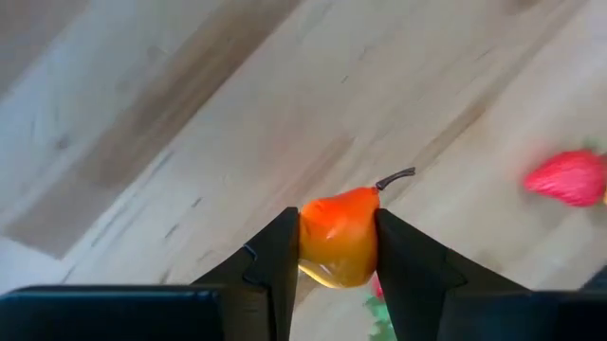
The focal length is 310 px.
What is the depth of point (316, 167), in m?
0.130
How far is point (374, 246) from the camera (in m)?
0.092
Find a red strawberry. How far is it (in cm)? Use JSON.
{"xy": [567, 179], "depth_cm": 16.2}
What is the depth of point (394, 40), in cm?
11.9
